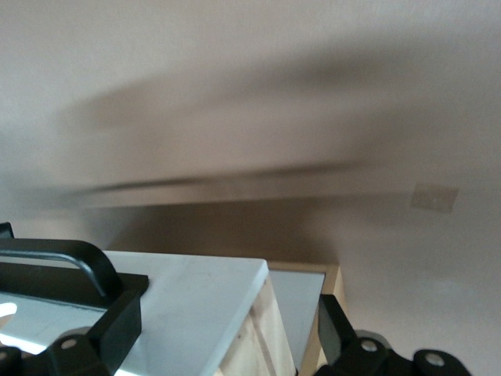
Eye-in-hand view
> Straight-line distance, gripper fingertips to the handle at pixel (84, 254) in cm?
8.2
